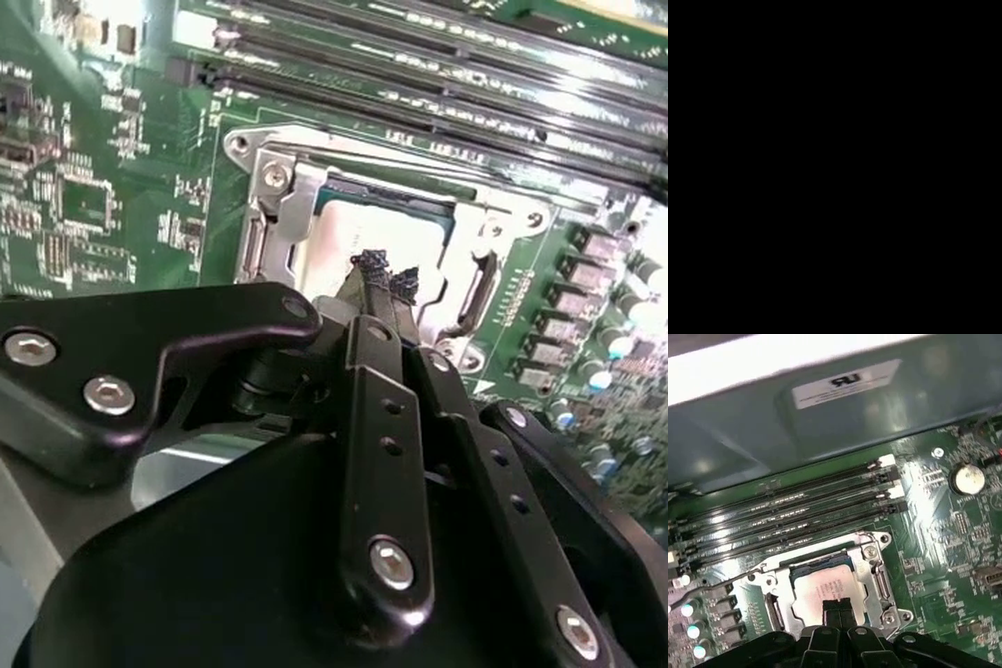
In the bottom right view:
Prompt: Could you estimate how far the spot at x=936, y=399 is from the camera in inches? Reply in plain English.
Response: Looks like 4.9 in.

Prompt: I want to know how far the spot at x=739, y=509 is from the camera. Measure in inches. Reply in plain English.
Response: It's roughly 7.2 in from the lens.

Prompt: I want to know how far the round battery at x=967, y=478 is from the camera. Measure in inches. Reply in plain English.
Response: Somewhere near 7.4 in.

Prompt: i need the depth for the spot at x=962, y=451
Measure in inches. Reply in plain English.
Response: It's 7.7 in away.

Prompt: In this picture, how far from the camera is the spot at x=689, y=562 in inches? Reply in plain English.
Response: Depth: 7.0 in.

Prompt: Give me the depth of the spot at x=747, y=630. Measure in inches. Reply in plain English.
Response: Its depth is about 7.2 in.

